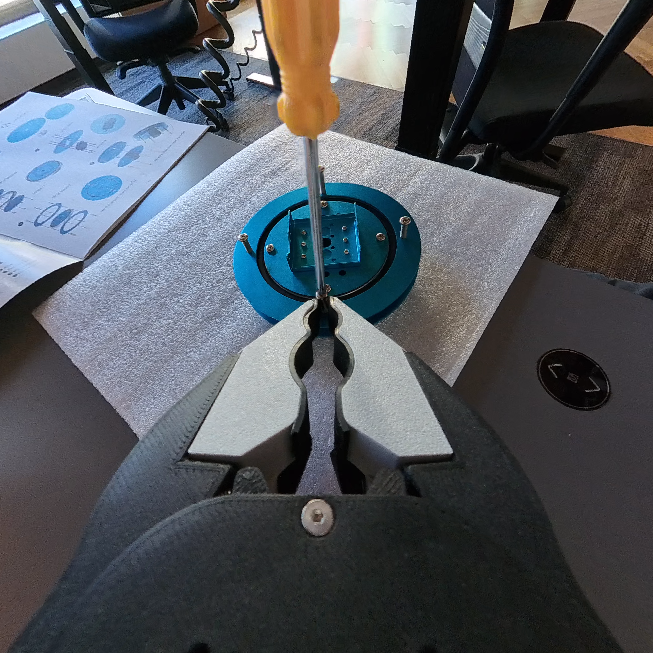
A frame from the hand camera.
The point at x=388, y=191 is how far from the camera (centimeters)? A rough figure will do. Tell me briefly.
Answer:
Maybe 23 cm.
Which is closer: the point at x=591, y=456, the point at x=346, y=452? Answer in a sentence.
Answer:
The point at x=346, y=452 is the nearer one.
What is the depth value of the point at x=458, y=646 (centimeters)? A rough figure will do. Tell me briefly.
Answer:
Looks like 4 cm.
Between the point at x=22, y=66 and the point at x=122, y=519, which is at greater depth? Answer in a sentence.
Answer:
The more distant is the point at x=22, y=66.
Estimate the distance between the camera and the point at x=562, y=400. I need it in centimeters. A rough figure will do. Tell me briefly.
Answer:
About 15 cm.
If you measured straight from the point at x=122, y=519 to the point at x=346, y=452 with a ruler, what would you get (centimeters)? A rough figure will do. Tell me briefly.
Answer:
Around 5 cm.
